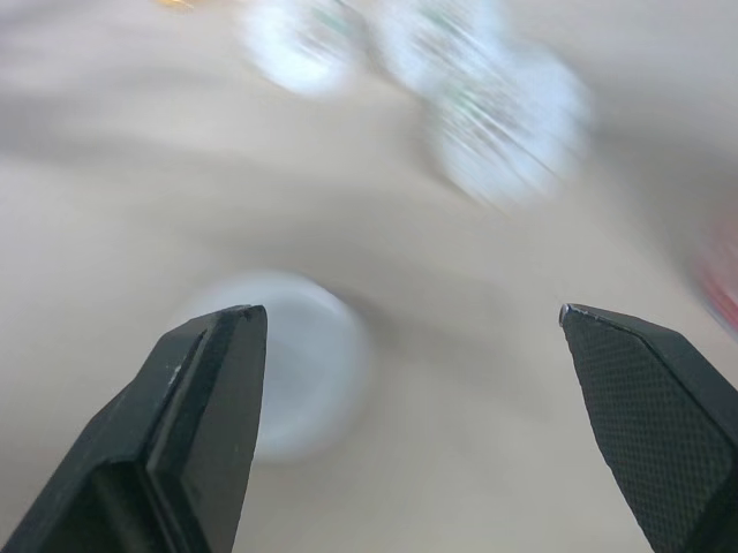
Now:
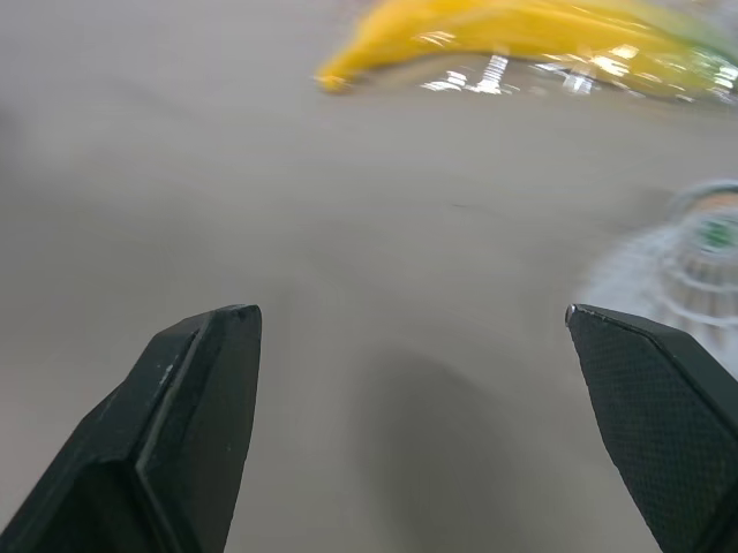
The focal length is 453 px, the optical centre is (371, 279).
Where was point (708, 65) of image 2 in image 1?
out of view
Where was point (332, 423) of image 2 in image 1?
[231, 134]
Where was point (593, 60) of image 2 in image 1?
out of view
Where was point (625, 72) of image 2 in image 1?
out of view
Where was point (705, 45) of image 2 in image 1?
out of view
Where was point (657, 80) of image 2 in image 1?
out of view
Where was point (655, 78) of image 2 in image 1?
out of view
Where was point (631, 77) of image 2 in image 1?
out of view
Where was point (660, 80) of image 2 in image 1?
out of view
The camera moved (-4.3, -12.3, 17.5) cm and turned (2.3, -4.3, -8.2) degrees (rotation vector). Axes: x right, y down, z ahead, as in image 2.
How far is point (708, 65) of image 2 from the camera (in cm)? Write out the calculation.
Same point in image 1: out of view, so can't triangulate
Depth by eye ≈ 20.0 cm
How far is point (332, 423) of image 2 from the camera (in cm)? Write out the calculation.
Same point in image 1: (231, 134)
Lens distortion: small
Without the rotation = (231, 134) rotated by (-2.3, 4.3, 8.2) degrees = (289, 141)
Disparity in y = 141 - 423 = -282 px
Pixels from centre = 141 - 279 = -138 px
Depth = (focal length · move down - pixels from centre · move ahead) / disparity = (453 · (-12.3) - (-138) · 17.5) / (-282) = (-5571.9 - (-2415)) / (-282) = -3156.9 / (-282) = 11.2 cm
